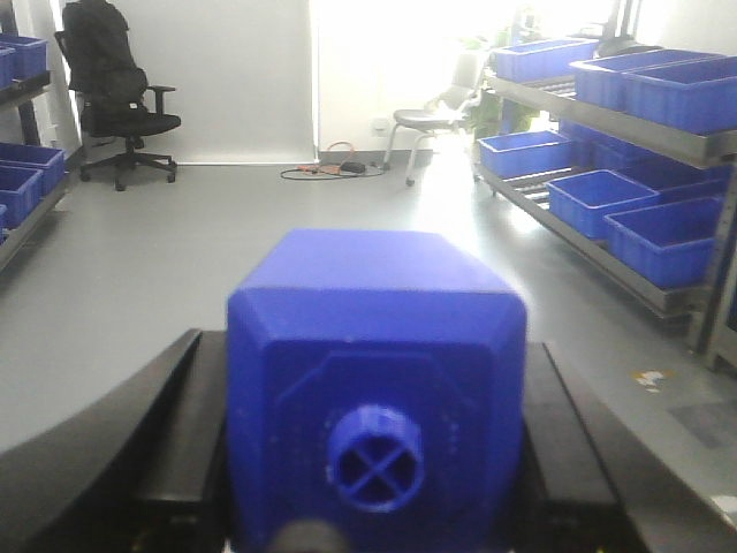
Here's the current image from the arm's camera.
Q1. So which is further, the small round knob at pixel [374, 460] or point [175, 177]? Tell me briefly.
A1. The farther one is point [175, 177].

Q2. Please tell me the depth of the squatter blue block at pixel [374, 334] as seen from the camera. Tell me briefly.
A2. It's roughly 7.4 centimeters from the lens.

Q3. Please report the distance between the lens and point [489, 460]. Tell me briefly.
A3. Around 7.6 centimeters.

